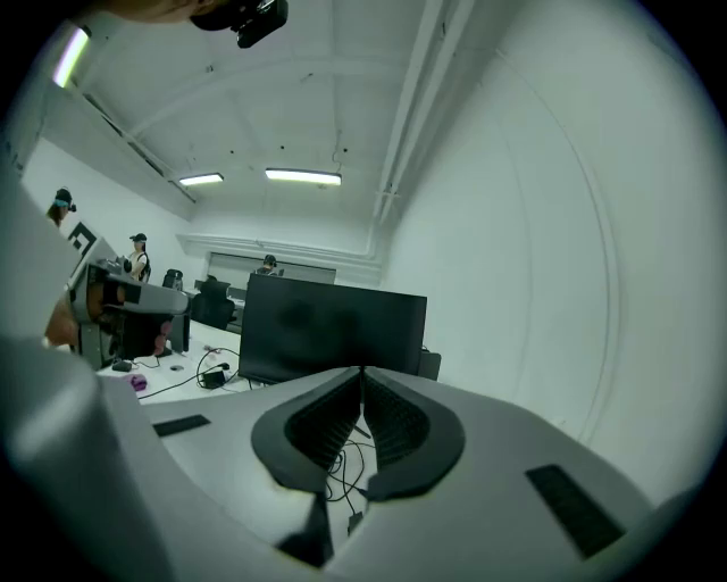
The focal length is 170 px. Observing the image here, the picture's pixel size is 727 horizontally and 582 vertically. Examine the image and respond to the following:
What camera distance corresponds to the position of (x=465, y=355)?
0.80 meters

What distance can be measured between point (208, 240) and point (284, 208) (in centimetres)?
218.0

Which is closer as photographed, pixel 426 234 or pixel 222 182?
pixel 426 234

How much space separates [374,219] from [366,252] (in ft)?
2.13

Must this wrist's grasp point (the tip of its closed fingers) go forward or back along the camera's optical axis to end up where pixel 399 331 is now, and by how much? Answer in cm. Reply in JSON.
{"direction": "forward", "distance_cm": 43.0}

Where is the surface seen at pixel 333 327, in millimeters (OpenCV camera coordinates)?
(-95, 123, 524)

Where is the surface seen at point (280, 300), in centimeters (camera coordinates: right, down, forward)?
(-27.0, 3.9, 52.2)

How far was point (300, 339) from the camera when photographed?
514 mm

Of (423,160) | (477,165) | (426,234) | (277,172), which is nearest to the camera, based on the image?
(477,165)

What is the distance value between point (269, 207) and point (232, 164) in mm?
1199

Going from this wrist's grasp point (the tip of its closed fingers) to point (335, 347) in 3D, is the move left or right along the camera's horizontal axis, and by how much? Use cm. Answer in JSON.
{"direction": "left", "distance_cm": 8.1}

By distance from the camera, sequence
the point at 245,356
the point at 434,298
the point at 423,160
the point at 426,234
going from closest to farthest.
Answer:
1. the point at 245,356
2. the point at 434,298
3. the point at 426,234
4. the point at 423,160

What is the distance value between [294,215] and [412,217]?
2.48m

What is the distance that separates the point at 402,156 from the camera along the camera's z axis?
5.305 ft

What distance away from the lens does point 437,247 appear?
1.34 m

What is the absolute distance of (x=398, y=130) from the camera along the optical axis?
50.79 inches

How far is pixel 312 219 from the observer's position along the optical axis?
10.928ft

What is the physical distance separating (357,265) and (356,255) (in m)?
0.32

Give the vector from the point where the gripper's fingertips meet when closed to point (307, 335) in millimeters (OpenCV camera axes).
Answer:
(-171, 96, 410)

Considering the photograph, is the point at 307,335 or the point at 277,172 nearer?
the point at 307,335

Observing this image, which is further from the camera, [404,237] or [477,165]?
[404,237]

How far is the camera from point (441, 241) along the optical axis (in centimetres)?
128.1

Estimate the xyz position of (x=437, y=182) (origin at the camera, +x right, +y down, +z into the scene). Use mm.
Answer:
(703, -1006, 1406)

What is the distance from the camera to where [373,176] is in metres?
2.63

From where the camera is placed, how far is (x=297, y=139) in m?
2.02

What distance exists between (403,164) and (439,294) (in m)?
1.59

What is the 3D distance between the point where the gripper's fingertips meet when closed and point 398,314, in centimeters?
45.2
